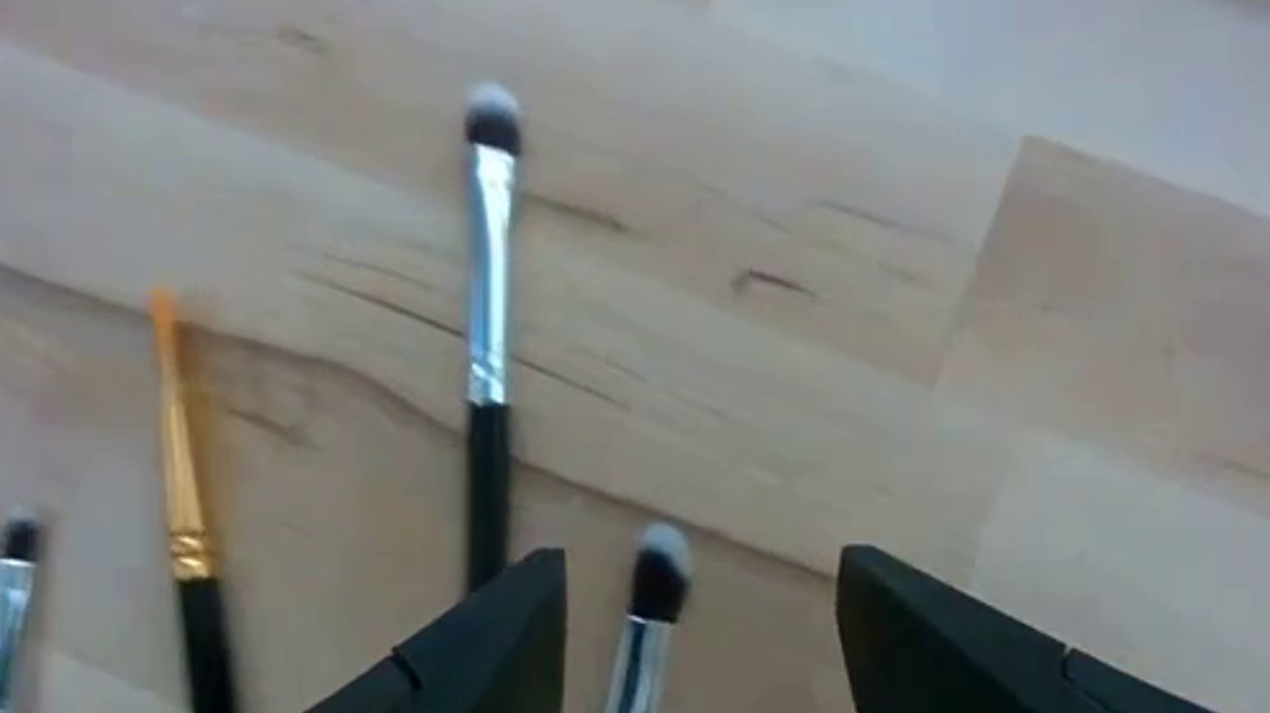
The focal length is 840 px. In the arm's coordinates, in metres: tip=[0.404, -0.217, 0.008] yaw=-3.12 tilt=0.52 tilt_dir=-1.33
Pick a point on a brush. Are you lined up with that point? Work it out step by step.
Brush: at (660, 583)
Going straight down, the gripper lands at: (724, 586)
Offset right in the image ≈ -0.009 m
Offset up in the image ≈ 0.000 m
Image right, in the arm's axes = (cos(yaw), sin(yaw)) = (cos(-3.12), sin(-3.12)) = (-1.000, -0.022)
Image up, in the arm's axes = (-sin(yaw), cos(yaw)) = (0.022, -1.000)
Move = offset right · image right + offset up · image up = -0.009 · (-1.000, -0.022) + 0.000 · (0.022, -1.000) = (0.009, 0.000) m
Target = tip + move = (0.404, -0.217) + (0.009, 0.000) = (0.413, -0.217) m
Distance to move = √(0.009² + 0.000²) = 0.009 m
Lined up (within 0.02 m)? 0.009 < 0.02, so yes
